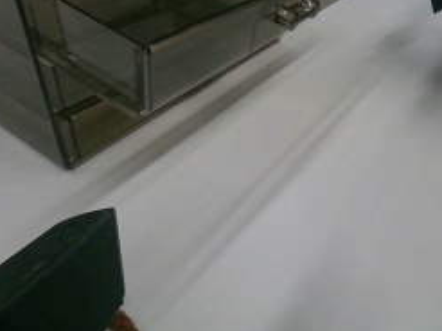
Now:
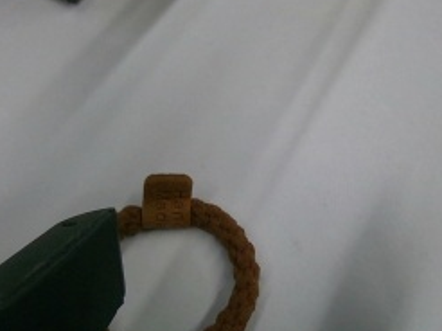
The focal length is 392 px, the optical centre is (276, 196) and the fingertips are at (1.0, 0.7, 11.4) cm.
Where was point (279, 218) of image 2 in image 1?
[170, 326]
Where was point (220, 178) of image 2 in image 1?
[133, 292]
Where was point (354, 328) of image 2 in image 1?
out of view
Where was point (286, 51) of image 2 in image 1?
[208, 211]
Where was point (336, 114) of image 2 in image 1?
[235, 257]
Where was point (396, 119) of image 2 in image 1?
[280, 265]
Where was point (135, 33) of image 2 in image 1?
[105, 191]
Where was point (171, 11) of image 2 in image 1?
[134, 179]
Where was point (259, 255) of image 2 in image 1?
out of view
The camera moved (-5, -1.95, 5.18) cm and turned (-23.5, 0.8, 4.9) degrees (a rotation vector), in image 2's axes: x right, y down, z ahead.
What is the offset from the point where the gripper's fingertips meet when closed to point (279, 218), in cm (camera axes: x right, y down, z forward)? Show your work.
Match in image 1: (170, 326)
Lens distortion: small
With the camera's turn undone = (170, 326) rotated by (23.5, -0.8, -4.9) degrees = (174, 169)
Parallax in x = 174 - 279 = -105 px
Pixels from centre = 174 - 276 = -102 px
Depth = (focal length · move right - pixels from centre · move ahead) / parallax = (392 · (-5) - (-102) · 5.18) / (-105) = (-1960 - (-528.36)) / (-105) = -1431.64 / (-105) = 13.6 cm
Right of the camera = (x - centre x) · depth / focal length = (279 - 276) · 13.6 / 392 = 0.1 cm
Down from the camera = (y - centre y) · depth / focal length = (218 - 196) · 13.6 / 392 = 0.8 cm
From the fingertips = (right, down, depth) - fingertips = (0.1, 0.8, 13.6) - (1.0, 0.7, 11.4) = (-0.9, 0.1, 2.2) cm
Is that point where the fingertips would close? no
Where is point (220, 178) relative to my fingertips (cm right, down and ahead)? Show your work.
Match in image 1: (133, 292)
Lens distortion: small
With the camera's turn undone = (133, 292) rotated by (23.5, -0.8, -4.9) degrees = (131, 141)
Parallax in x = 131 - 220 = -89 px
Pixels from centre = 131 - 276 = -145 px
Depth = (focal length · move right - pixels from centre · move ahead) / parallax = (392 · (-5) - (-145) · 5.18) / (-89) = (-1960 - (-751.1)) / (-89) = -1208.9 / (-89) = 13.6 cm
Right of the camera = (x - centre x) · depth / focal length = (220 - 276) · 13.6 / 392 = -1.9 cm
Down from the camera = (y - centre y) · depth / focal length = (178 - 196) · 13.6 / 392 = -0.6 cm
From the fingertips = (right, down, depth) - fingertips = (-1.9, -0.6, 13.6) - (1.0, 0.7, 11.4) = (-2.9, -1.3, 2.2) cm
Is that point where the fingertips would close? no
